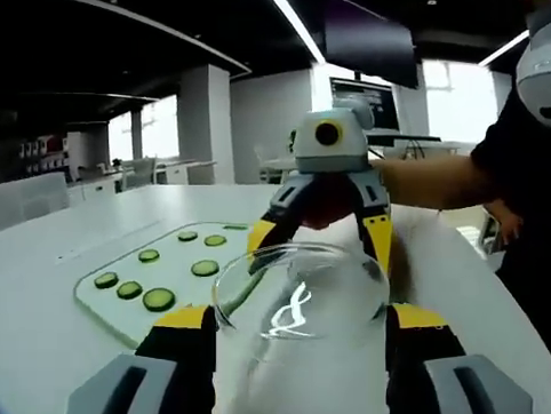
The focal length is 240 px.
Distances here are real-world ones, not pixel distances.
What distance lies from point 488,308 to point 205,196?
29.51 inches

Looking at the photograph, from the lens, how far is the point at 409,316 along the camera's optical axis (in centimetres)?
8.9

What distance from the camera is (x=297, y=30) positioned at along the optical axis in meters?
2.71

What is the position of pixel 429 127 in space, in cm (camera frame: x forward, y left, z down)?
(387.3, -300.6, -153.9)

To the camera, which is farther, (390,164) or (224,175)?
(224,175)

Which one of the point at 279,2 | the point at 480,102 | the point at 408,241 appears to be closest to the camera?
the point at 408,241

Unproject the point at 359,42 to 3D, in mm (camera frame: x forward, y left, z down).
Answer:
(756, -320, -650)

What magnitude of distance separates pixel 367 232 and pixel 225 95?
4.97 meters

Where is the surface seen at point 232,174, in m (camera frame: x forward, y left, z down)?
(4.876, 0.883, -0.656)

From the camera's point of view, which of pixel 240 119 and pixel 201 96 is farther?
pixel 240 119

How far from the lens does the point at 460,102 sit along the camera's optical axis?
11.254 ft

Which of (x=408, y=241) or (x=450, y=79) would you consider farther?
(x=450, y=79)

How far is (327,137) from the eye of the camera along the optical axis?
224 mm

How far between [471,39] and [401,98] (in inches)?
78.31

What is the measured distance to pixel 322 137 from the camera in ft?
0.74

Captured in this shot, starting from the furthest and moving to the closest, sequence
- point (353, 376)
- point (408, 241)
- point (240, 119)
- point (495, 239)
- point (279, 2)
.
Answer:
point (240, 119)
point (279, 2)
point (495, 239)
point (408, 241)
point (353, 376)

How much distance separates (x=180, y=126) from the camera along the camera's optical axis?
4425mm

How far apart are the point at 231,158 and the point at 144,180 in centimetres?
243.9

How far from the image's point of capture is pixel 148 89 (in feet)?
14.99

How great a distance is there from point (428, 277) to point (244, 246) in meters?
0.23

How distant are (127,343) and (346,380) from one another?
163mm

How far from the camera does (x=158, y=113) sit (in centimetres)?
514.8

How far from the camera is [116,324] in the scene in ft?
0.52
